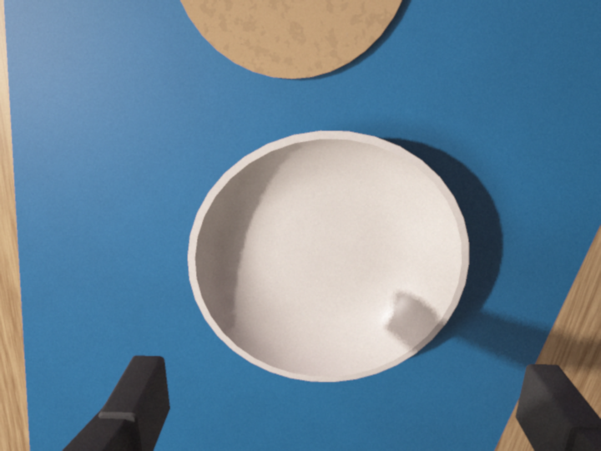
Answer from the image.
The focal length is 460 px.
Estimate the sideways and vertical offset of the surface at column 31, row 74 from the gripper's line of sight. Tell me briefly.
Answer: It needs 12.4cm to the left and 7.7cm up.
In the wrist-mounted camera's frame, is an up or a down shift needed to point at the surface at column 593, row 174? Tell me briefly.
Answer: That's a move up.
sideways move needed to align with the surface at column 589, row 276? Tell me briefly.
Answer: About 12.7cm to the right, I think.
